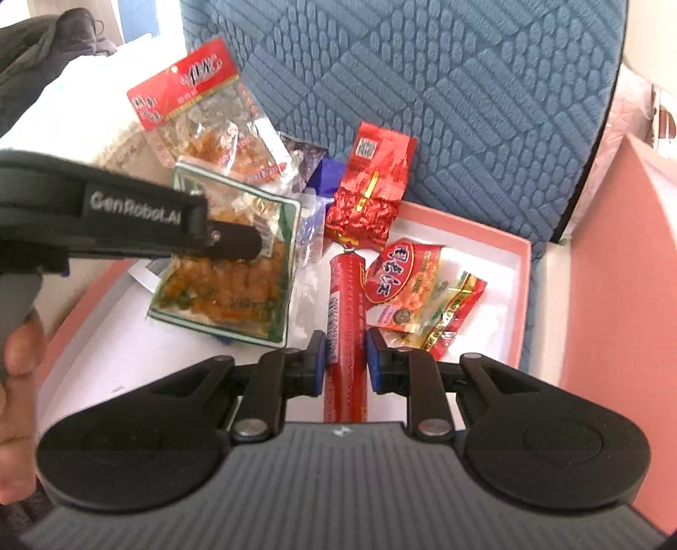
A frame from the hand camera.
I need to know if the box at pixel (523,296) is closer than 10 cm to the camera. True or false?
false
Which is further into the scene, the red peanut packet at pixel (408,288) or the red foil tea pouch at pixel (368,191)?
the red foil tea pouch
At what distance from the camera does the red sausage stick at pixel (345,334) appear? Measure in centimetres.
about 13 cm
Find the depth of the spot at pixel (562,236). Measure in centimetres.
about 23 cm
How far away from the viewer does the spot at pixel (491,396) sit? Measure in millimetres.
about 64 mm
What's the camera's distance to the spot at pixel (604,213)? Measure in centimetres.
about 17 cm
